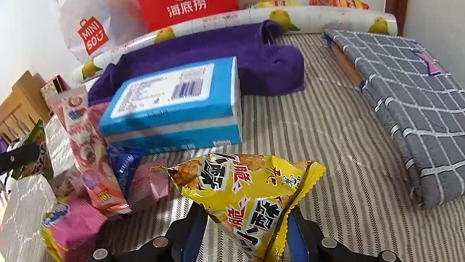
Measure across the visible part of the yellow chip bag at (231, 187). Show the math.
True span ≈ 6.0 cm
Opposite edges: (183, 162), (286, 216)
Span in pixels = √((286 - 183)² + (216 - 162)²) = 116 px
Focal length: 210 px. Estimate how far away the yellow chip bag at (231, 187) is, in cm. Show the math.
Distance = focal length · true span / span in pixels = 210 · 6.0 / 116 = 10.9 cm
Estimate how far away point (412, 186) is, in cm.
14.9
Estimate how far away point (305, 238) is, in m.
0.079
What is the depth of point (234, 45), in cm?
36.9
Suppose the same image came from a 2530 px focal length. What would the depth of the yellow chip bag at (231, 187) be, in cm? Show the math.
Distance = focal length · true span / span in pixels = 2530 · 6.0 / 116 = 130.9 cm
